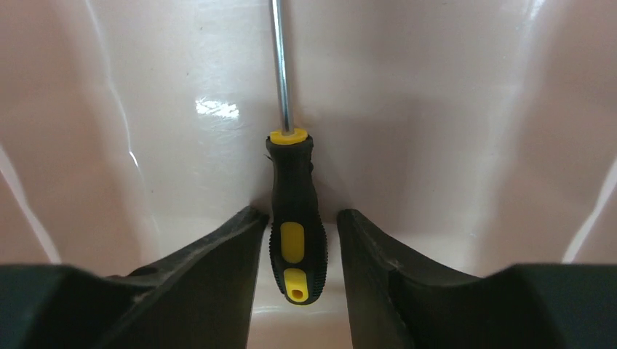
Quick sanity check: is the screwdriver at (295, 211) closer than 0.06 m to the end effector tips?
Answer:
Yes
